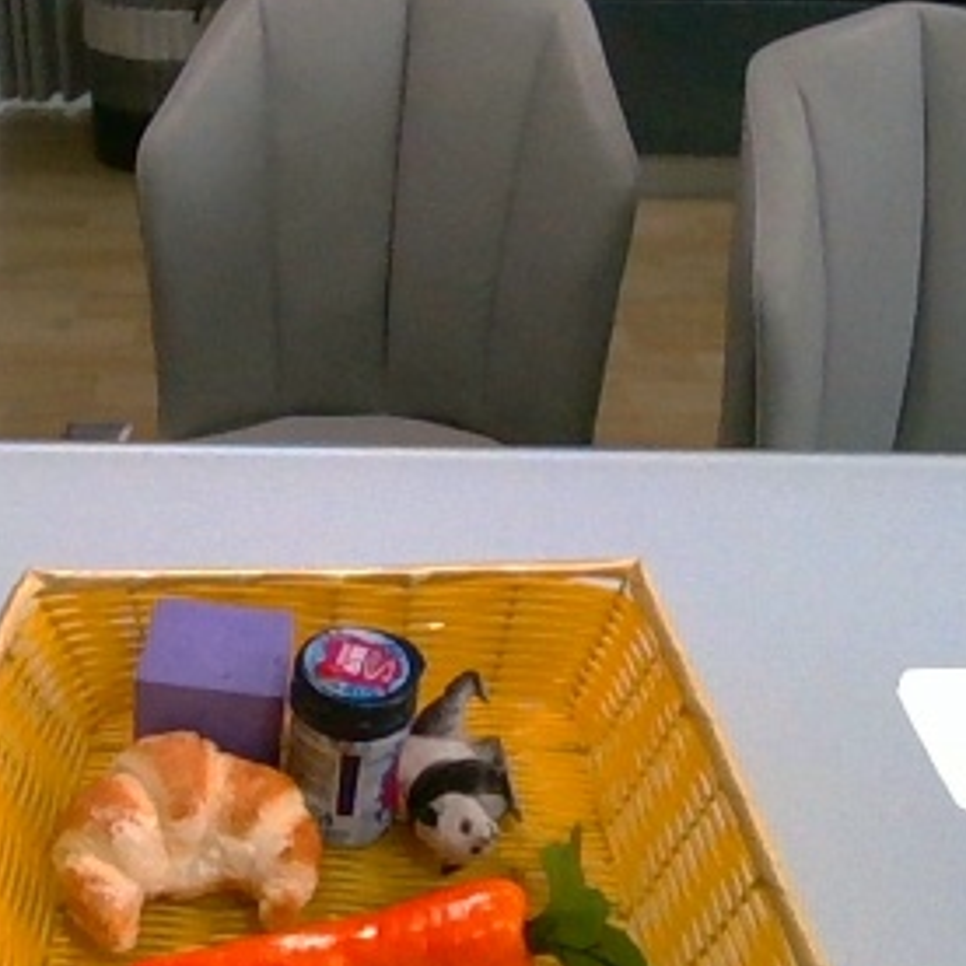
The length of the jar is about 0.083 metres.
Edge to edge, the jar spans 0.041 metres.
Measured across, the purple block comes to 0.057 metres.
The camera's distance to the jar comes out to 0.510 metres.
